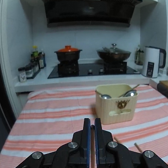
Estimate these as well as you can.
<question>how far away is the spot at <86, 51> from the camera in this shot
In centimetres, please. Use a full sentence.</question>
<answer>The spot at <86, 51> appears at a camera distance of 128.7 centimetres.</answer>
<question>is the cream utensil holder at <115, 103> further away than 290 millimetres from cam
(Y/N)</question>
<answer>Y</answer>
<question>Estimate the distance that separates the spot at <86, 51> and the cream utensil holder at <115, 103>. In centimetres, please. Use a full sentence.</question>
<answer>The distance separating the spot at <86, 51> and the cream utensil holder at <115, 103> is roughly 97.4 centimetres.</answer>
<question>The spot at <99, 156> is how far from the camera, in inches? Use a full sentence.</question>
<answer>Seen from the camera, the spot at <99, 156> lies at a depth of 2.7 inches.</answer>
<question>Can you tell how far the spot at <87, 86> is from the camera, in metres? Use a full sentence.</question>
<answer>Measured from the camera, the spot at <87, 86> is 0.773 metres away.</answer>
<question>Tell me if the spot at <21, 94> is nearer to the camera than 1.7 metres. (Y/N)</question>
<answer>Y</answer>
